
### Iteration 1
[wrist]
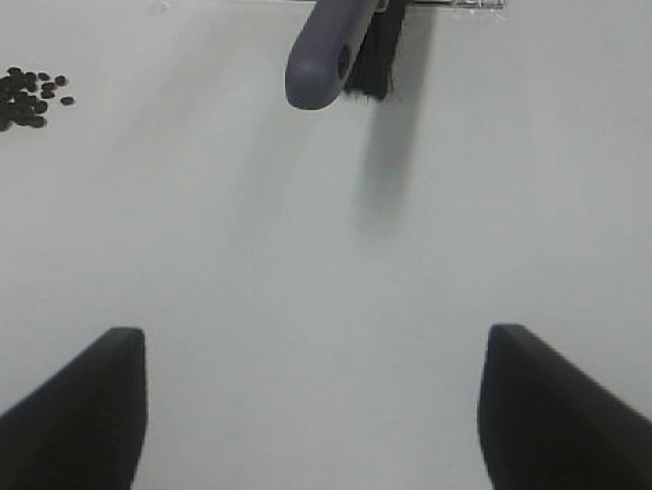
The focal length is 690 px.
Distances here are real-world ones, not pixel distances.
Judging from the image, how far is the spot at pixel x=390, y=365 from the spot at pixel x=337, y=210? ~4.2in.
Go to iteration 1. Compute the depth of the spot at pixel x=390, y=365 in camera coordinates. ~14.7in.
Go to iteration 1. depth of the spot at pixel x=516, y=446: ~4.2in.

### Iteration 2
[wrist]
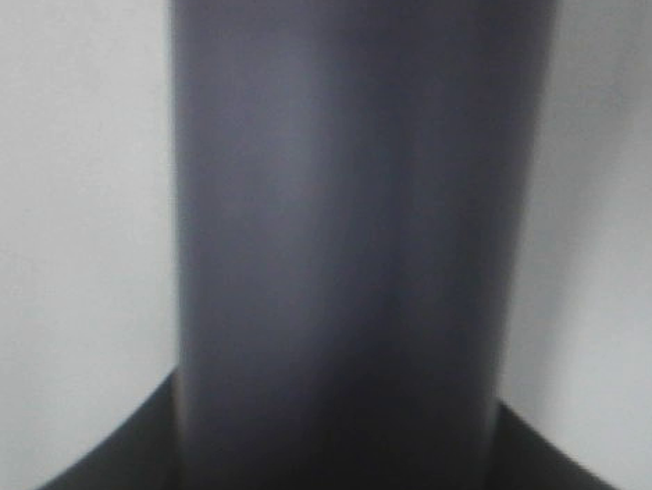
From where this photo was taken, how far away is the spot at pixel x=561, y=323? ~6.4in.
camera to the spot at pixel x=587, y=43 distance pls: ~5.3in.
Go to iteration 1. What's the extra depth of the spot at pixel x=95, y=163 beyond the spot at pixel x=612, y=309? ~2.7in.
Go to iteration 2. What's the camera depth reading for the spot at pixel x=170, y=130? ~6.1in.
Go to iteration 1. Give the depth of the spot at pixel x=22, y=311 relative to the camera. ~15.6in.
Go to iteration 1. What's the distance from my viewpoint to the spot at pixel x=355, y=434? ~13.9in.
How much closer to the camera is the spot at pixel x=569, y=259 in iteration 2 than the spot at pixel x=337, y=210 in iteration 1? 11.0in.
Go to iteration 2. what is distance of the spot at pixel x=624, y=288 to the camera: ~6.1in.
